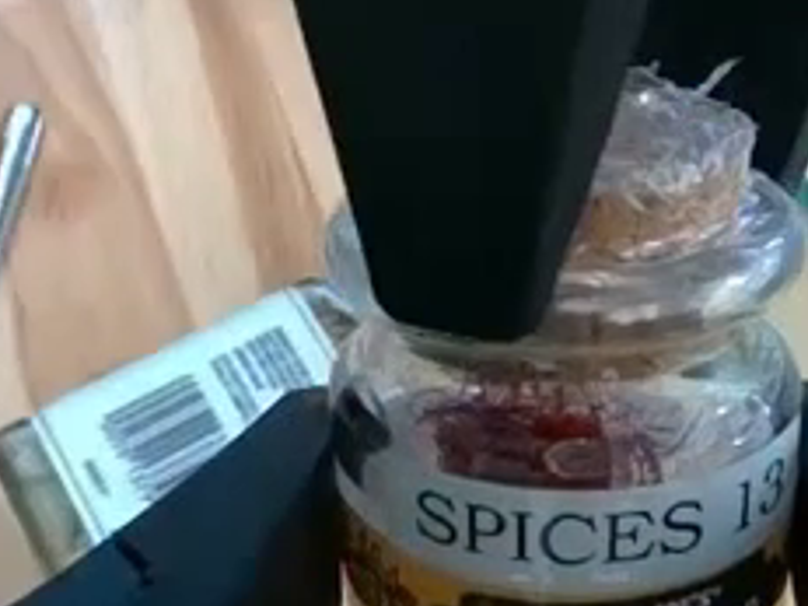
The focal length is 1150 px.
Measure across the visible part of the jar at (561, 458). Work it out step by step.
Real span ≈ 3.6 cm
Edge pixels: (341, 466), (796, 450)
Apparent span = sqrt((796 - 341)^2 + (466 - 450)^2) = 455 px
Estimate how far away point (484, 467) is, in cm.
8.2
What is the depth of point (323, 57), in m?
0.075
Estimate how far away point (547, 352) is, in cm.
8.2
